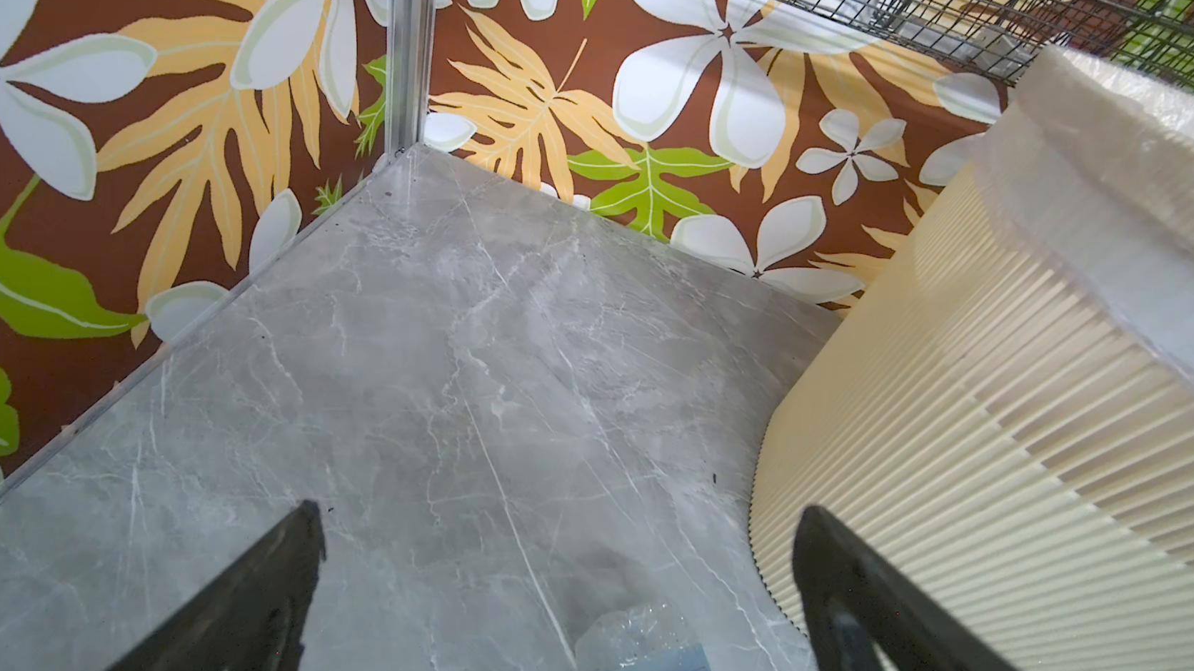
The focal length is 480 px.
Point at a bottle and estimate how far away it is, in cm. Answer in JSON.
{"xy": [640, 655], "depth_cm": 23.4}
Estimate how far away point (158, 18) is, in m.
0.281
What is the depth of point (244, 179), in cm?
39.7
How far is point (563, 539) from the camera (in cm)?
31.4
